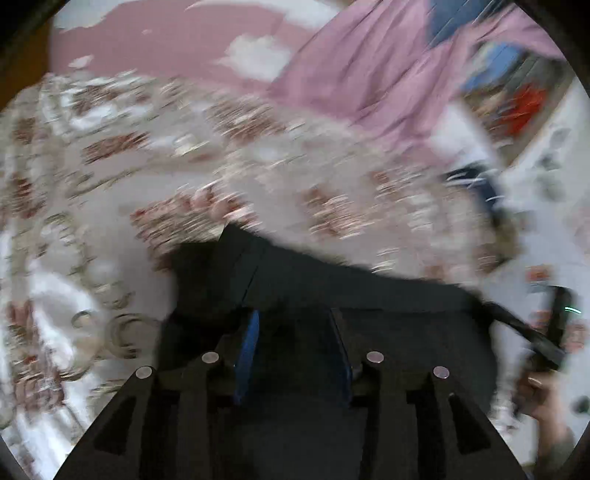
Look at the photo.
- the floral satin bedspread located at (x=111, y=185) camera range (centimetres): 19.8
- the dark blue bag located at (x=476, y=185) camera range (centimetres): 89.4
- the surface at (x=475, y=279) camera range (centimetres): 72.4
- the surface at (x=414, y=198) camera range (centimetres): 71.4
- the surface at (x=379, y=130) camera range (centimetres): 76.8
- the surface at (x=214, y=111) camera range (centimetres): 43.3
